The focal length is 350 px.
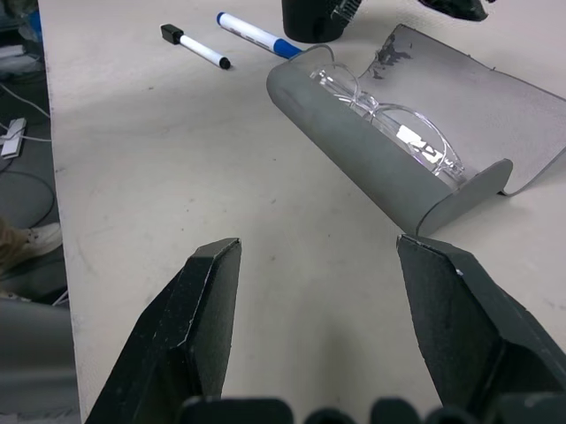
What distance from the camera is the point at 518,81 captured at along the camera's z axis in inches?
7.32

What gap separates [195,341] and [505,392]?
0.06 m

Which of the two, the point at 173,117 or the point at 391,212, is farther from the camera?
the point at 173,117

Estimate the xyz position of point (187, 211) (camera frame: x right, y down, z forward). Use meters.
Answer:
(-0.042, -0.001, 0.160)

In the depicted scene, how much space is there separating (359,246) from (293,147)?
70 mm

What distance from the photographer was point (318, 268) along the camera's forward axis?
137 millimetres

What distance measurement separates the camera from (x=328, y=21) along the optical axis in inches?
10.32

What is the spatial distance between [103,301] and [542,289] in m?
0.17

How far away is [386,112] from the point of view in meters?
0.21

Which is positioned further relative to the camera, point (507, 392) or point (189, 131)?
point (189, 131)

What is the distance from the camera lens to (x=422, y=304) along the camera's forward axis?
3.47 inches

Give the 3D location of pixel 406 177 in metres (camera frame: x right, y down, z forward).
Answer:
(0.053, -0.015, 0.146)

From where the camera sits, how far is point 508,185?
0.16 meters

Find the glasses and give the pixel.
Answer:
[389, 124]

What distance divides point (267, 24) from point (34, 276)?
2.907 feet

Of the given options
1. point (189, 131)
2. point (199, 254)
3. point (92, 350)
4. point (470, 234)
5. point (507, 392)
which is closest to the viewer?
point (507, 392)

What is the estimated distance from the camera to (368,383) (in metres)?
0.10

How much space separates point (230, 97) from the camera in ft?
0.72
